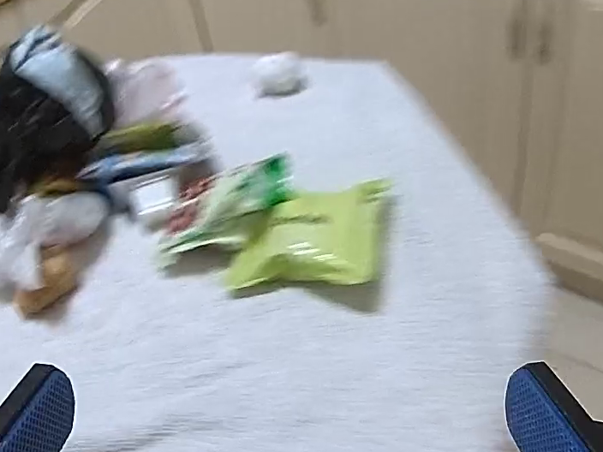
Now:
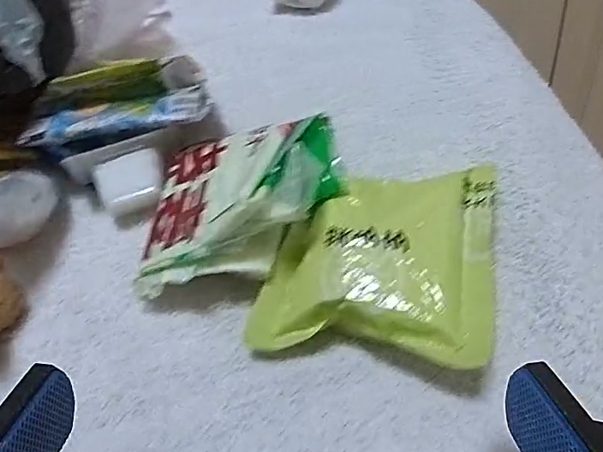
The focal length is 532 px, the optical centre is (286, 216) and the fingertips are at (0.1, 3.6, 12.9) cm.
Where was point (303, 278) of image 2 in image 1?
[262, 246]
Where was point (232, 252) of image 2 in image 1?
[220, 229]
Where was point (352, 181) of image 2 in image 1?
[295, 193]
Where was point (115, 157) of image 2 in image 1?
[146, 184]
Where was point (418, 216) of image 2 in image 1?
[332, 208]
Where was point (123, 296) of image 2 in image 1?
[147, 270]
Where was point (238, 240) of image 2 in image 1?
[223, 221]
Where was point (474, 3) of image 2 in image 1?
[398, 81]
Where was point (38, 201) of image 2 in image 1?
[92, 213]
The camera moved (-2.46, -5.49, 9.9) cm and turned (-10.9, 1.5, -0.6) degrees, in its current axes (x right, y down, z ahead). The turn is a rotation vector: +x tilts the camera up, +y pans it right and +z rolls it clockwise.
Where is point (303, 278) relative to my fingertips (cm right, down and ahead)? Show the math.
Match in image 1: (262, 246)
Lens distortion: small
Corrected for the turn = (262, 246) rotated by (10.9, -1.5, 0.6) degrees = (248, 144)
Disparity in y = 144 - 278 = -134 px
Pixels from centre = 144 - 216 = -72 px
Depth = (focal length * move down - pixels from centre * move ahead) / disparity = (532 * (-5.49) - (-72) * 9.9) / (-134) = (-2920.68 - (-712.8)) / (-134) = -2207.88 / (-134) = 16.5 cm
Right of the camera = (x - centre x) * depth / focal length = (303 - 286) * 16.5 / 532 = 0.5 cm
Down from the camera = (y - centre y) * depth / focal length = (278 - 216) * 16.5 / 532 = 1.9 cm
From the fingertips = (right, down, depth) - fingertips = (0.5, 1.9, 16.5) - (0.1, 3.6, 12.9) = (0.4, -1.7, 3.6) cm
Would closing now pinch that exact spot? no
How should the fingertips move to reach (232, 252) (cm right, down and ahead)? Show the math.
Match in image 1: (220, 229)
Lens distortion: small
Corrected for the turn = (220, 229) rotated by (10.9, -1.5, 0.6) degrees = (205, 126)
Disparity in y = 126 - 252 = -126 px
Pixels from centre = 126 - 216 = -90 px
Depth = (focal length * move down - pixels from centre * move ahead) / disparity = (532 * (-5.49) - (-90) * 9.9) / (-126) = (-2920.68 - (-891)) / (-126) = -2029.68 / (-126) = 16.1 cm
Right of the camera = (x - centre x) * depth / focal length = (232 - 286) * 16.1 / 532 = -1.6 cm
Down from the camera = (y - centre y) * depth / focal length = (252 - 216) * 16.1 / 532 = 1.1 cm
From the fingertips = (right, down, depth) - fingertips = (-1.6, 1.1, 16.1) - (0.1, 3.6, 12.9) = (-1.7, -2.5, 3.2) cm
Would closing now pinch that exact spot? no
